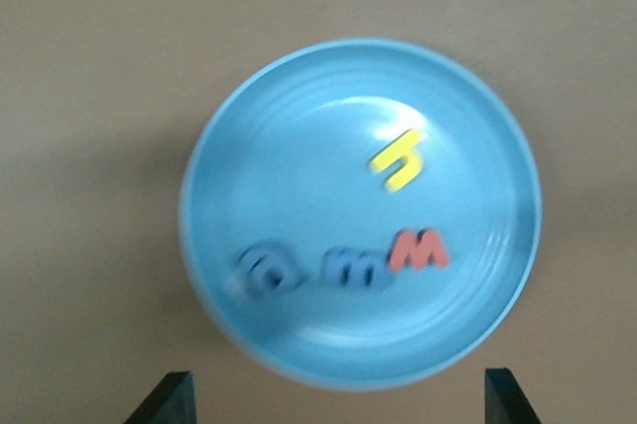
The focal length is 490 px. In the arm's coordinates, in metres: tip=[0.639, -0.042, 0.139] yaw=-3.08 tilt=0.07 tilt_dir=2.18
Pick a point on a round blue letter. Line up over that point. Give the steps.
Round blue letter: at (265, 270)
Going straight down, the gripper lands at: (344, 259)
Gap right in the image ≈ -0.046 m
Gap up in the image ≈ -0.005 m
Image right, in the arm's axes = (cos(yaw), sin(yaw)) = (cos(-3.08), sin(-3.08)) = (-0.998, -0.062)
Image up, in the arm's axes = (-sin(yaw), cos(yaw)) = (0.062, -0.998)
Move = gap right × image right + gap up × image up = -0.046 × (-0.998, -0.062) + (-0.005) × (0.062, -0.998) = (0.046, 0.008) m
Goal = tip + move = (0.639, -0.042) + (0.046, 0.008) = (0.685, -0.034) m
Distance to move = √(0.046² + 0.008²) = 0.047 m
Lined up already (within 0.02 m)? 0.047 ≥ 0.02, so no
